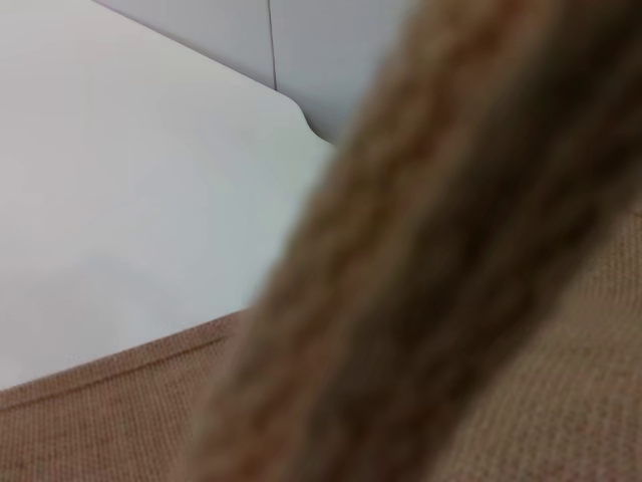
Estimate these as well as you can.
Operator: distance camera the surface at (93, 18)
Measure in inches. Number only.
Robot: 25.0
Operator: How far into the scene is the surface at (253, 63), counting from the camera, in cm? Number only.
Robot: 53.7
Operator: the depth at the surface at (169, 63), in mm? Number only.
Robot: 567
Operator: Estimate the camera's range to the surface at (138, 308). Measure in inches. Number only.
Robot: 14.2
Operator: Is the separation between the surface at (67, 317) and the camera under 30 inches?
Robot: yep
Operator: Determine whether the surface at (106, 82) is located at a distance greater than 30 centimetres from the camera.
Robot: yep
